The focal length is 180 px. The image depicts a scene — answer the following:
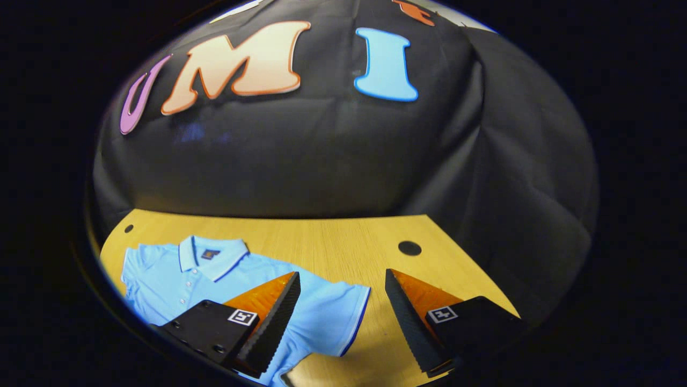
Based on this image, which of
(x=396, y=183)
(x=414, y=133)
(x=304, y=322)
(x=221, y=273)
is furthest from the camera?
(x=396, y=183)

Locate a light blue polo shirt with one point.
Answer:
(177,279)

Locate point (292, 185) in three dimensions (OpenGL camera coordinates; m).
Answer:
(-0.120, 0.033, -0.383)

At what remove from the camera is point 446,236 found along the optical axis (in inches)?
15.16

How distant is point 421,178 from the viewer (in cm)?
48.7

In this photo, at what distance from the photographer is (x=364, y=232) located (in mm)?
395

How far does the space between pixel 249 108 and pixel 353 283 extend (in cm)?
43.0

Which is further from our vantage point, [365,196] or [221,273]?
[365,196]

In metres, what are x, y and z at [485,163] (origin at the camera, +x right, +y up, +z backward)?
(0.553, 0.154, -0.490)

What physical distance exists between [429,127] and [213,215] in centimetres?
65.7

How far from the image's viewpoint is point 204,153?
285 mm

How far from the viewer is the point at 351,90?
1.020ft

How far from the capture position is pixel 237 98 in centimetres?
25.1

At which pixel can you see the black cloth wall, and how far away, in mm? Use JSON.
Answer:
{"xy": [300, 161], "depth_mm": 362}

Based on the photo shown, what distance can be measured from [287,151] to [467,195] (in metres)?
0.680

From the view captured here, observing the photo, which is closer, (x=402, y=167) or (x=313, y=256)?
(x=313, y=256)

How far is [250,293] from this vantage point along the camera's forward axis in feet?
0.287

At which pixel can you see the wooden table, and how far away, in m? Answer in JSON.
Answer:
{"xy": [322, 236], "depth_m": 0.371}

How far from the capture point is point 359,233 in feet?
1.277

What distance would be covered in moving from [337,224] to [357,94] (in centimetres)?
35.4
